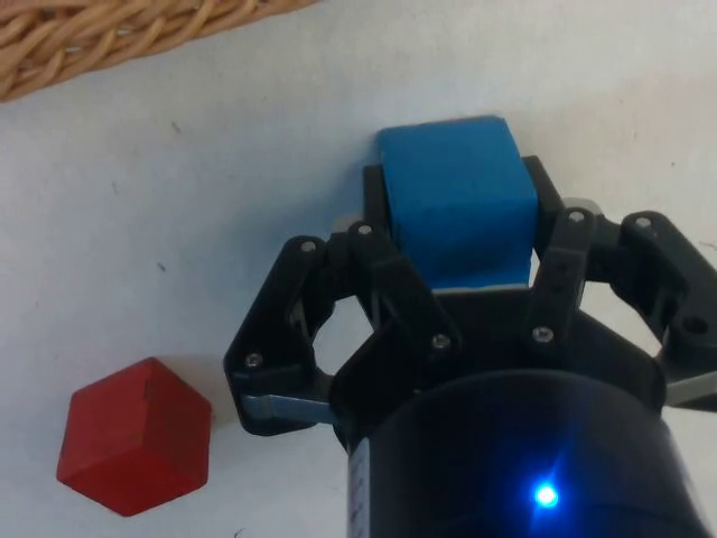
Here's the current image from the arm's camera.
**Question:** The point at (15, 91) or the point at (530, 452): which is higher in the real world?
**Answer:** The point at (530, 452)

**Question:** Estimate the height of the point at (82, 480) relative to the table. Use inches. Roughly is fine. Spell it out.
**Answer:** Two inches

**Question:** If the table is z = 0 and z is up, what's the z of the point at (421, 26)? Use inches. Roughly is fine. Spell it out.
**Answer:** Zero inches

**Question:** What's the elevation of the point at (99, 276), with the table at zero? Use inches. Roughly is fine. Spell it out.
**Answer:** Zero inches

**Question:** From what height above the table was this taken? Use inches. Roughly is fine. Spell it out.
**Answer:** Nine inches

